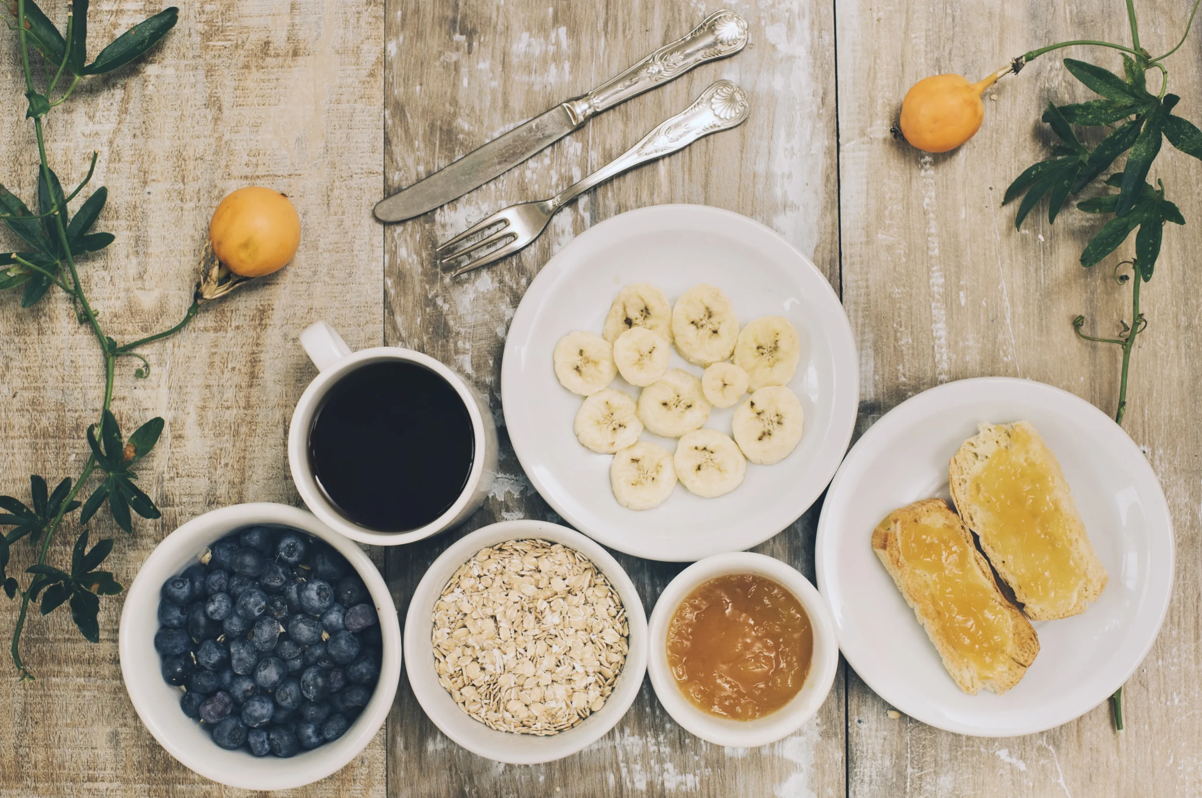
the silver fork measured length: 0.179 m.
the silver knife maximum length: 0.215 m.
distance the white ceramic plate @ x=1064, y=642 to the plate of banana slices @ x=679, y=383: 0.235 m.
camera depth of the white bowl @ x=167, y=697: 0.401 m.
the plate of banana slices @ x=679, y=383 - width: 0.176 m.
